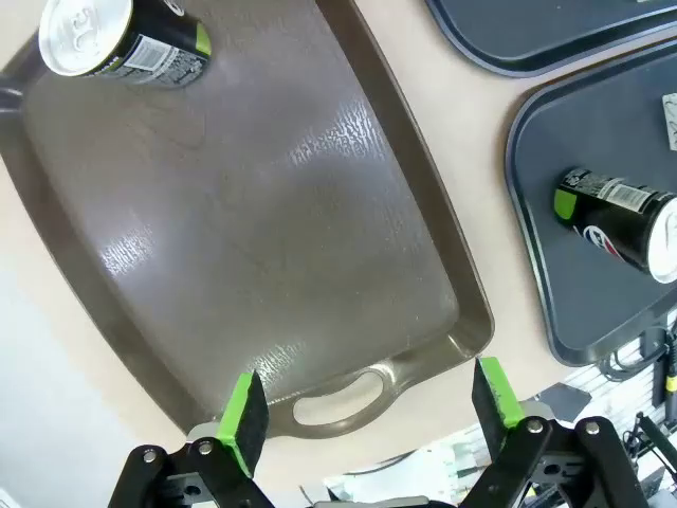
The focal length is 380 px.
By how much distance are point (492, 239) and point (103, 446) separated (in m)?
0.48

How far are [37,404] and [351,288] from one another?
16.57 inches

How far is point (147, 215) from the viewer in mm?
262

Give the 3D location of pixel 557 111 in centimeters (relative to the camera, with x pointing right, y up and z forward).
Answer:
(16.5, 11.1, 24.0)

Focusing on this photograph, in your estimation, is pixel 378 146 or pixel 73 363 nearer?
pixel 378 146

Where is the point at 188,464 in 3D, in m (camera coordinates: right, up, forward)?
(-0.040, -0.055, 0.087)

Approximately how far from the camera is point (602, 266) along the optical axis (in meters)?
0.29

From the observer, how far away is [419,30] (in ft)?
0.73

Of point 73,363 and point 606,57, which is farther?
point 73,363

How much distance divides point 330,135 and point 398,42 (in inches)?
3.14

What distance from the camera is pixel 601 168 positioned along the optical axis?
0.26 m

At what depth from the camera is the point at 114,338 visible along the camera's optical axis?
0.916 ft

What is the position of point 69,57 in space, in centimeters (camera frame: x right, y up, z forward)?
(-11.4, 8.5, 11.7)

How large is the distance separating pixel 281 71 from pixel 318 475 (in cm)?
38.0

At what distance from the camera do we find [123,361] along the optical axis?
0.28 metres

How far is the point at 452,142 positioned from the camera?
251 mm

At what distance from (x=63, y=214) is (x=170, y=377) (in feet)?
0.56

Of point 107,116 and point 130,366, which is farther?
point 130,366

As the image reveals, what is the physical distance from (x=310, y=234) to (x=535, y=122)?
18.6 centimetres

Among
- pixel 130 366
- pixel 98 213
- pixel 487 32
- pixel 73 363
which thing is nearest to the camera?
pixel 487 32

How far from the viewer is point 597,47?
216 millimetres

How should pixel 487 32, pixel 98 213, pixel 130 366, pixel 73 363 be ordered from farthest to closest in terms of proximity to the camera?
pixel 73 363
pixel 130 366
pixel 98 213
pixel 487 32

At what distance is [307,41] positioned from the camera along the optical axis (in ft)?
0.73
